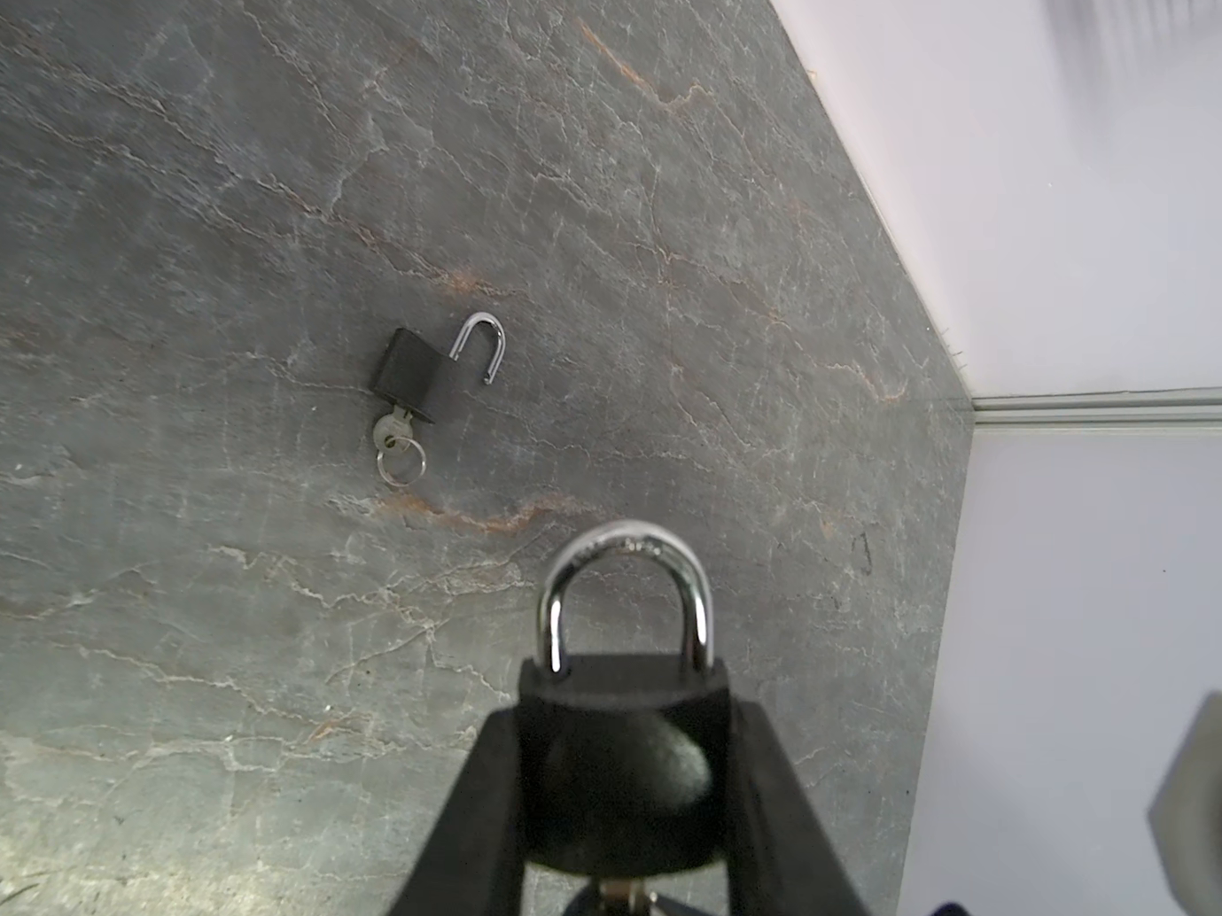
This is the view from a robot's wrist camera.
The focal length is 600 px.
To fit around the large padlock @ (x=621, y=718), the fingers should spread 1.2 inches.
